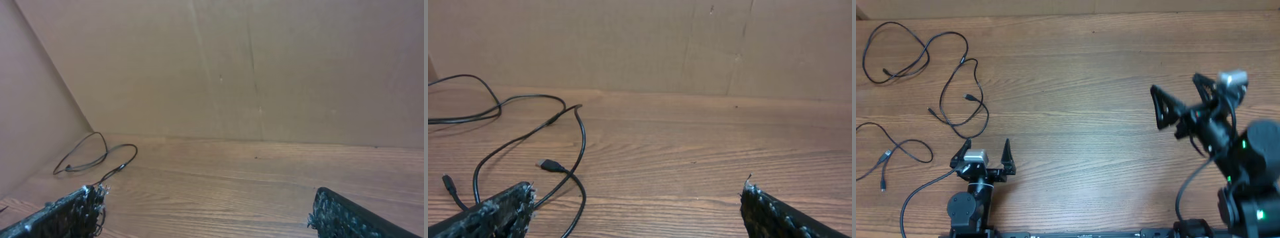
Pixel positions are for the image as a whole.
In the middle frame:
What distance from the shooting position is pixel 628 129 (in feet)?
1.474

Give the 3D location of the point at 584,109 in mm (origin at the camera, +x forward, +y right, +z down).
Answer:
(507, -133, -23)

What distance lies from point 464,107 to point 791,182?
66.2 cm

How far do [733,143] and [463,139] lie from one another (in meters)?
0.507

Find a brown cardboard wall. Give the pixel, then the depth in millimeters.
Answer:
(640, 39), 560 millimeters

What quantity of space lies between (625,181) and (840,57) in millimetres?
712

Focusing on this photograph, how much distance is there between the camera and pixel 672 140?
425mm

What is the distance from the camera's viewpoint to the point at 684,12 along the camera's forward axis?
53.3 centimetres

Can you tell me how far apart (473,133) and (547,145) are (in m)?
0.144

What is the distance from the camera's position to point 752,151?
0.411 metres

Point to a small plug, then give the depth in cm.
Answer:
(548, 164), 33.4 cm

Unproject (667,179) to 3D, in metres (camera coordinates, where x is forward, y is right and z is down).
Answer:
(0.333, 0.041, 0.093)

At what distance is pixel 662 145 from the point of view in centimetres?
40.7

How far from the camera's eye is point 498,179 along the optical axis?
0.309m

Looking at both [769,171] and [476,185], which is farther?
[769,171]

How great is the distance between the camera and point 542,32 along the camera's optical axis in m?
0.540

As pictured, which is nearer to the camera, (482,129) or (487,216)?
(487,216)

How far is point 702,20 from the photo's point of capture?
544 mm

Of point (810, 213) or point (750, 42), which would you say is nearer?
point (810, 213)
